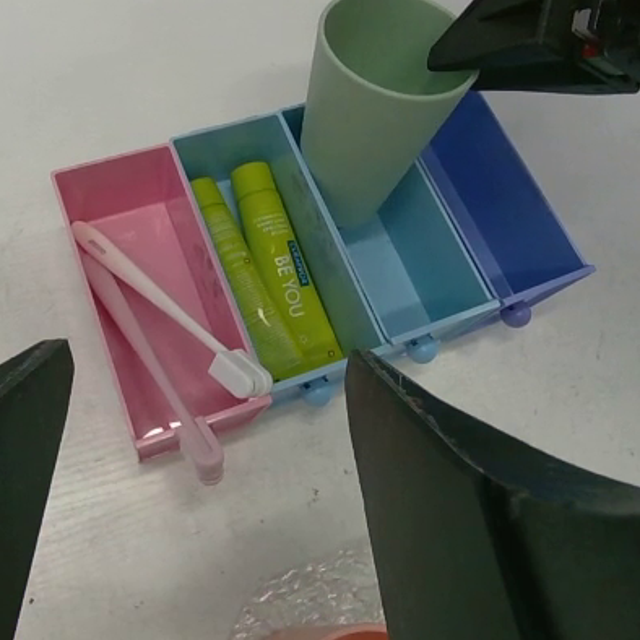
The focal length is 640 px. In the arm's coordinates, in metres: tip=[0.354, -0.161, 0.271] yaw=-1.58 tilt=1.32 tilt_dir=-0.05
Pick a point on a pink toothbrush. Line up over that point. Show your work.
Pink toothbrush: pixel (200, 442)
Going straight down, the gripper lands at: (152, 490)
Gap right in the picture ≈ 0.017 m
Gap up in the picture ≈ 0.011 m
Picture right, in the arm's axes = (cos(yaw), sin(yaw)) = (cos(-1.58), sin(-1.58)) = (-0.009, -1.000)
Picture up, in the arm's axes = (-sin(yaw), cos(yaw)) = (1.000, -0.009)
Move = gap right * picture right + gap up * picture up = 0.017 * (-0.009, -1.000) + 0.011 * (1.000, -0.009) = (0.011, -0.017) m
Target = tip + move = (0.354, -0.161) + (0.011, -0.017) = (0.365, -0.178) m
Length of the move = sqrt(0.011^2 + (-0.017)^2) = 0.02025 m
Lined up already (within 0.02 m)? 0.02025 >= 0.02, so no
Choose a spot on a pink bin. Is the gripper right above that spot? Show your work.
Pink bin: pixel (135, 197)
Going straight down, the gripper lands at: (152, 490)
Gap right in the picture ≈ -0.024 m
Gap up in the picture ≈ 0.181 m
Picture right, in the arm's axes = (cos(yaw), sin(yaw)) = (cos(-1.58), sin(-1.58)) = (-0.009, -1.000)
Picture up, in the arm's axes = (-sin(yaw), cos(yaw)) = (1.000, -0.009)
Move = gap right * picture right + gap up * picture up = -0.024 * (-0.009, -1.000) + 0.181 * (1.000, -0.009) = (0.181, 0.022) m
Target = tip + move = (0.354, -0.161) + (0.181, 0.022) = (0.535, -0.139) m
Length of the move = sqrt(0.181^2 + 0.022^2) = 0.182 m
Lined up (within 0.02 m)? 0.182 >= 0.02, so no
